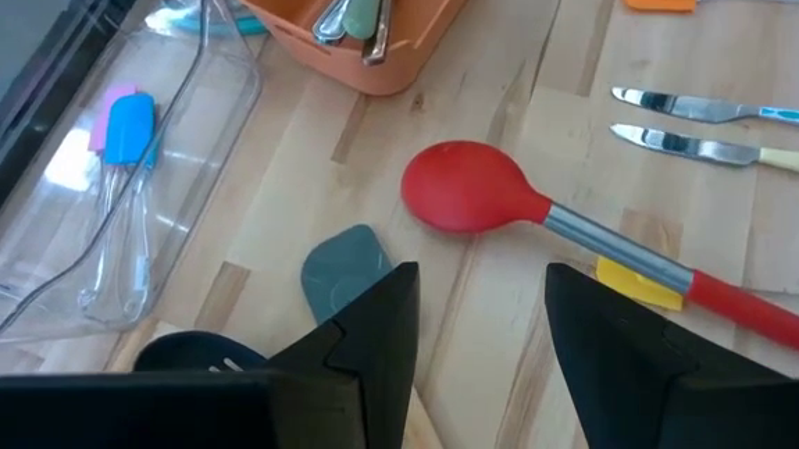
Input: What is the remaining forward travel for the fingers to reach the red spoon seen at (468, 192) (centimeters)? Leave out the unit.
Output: 18.4
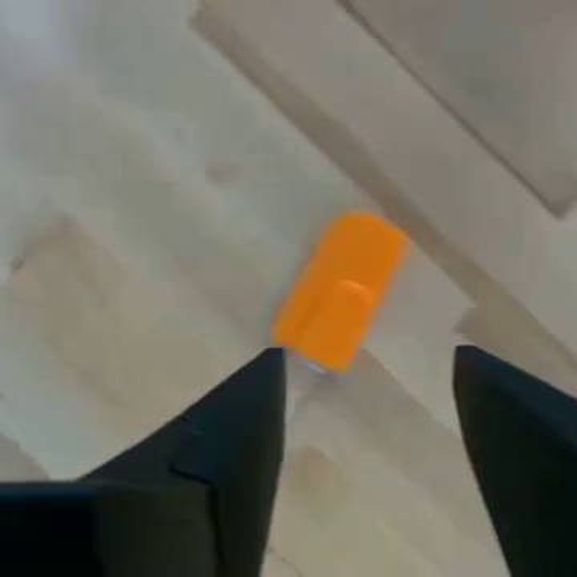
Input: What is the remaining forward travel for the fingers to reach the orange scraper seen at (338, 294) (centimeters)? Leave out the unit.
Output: 9.1
